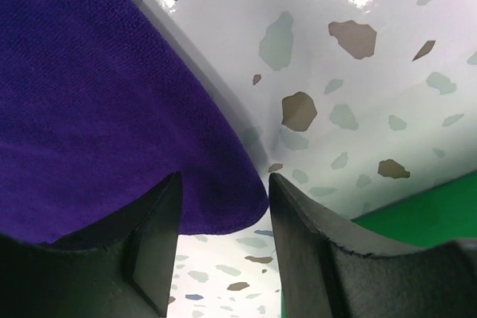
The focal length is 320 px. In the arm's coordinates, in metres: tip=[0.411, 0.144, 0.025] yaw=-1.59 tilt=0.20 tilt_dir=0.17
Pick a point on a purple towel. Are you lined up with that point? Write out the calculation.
Purple towel: at (85, 110)
Going straight down, the gripper lands at: (225, 170)
Gap right in the image ≈ -0.062 m
Gap up in the image ≈ 0.031 m
Image right, in the arm's axes = (cos(yaw), sin(yaw)) = (cos(-1.59), sin(-1.59)) = (-0.019, -1.000)
Image up, in the arm's axes = (-sin(yaw), cos(yaw)) = (1.000, -0.019)
Move = gap right × image right + gap up × image up = -0.062 × (-0.019, -1.000) + 0.031 × (1.000, -0.019) = (0.032, 0.061) m
Goal = tip + move = (0.411, 0.144) + (0.032, 0.061) = (0.443, 0.205) m
Length of the move = √(0.032² + 0.061²) = 0.069 m
Lined up (within 0.02 m)? 0.069 ≥ 0.02, so no
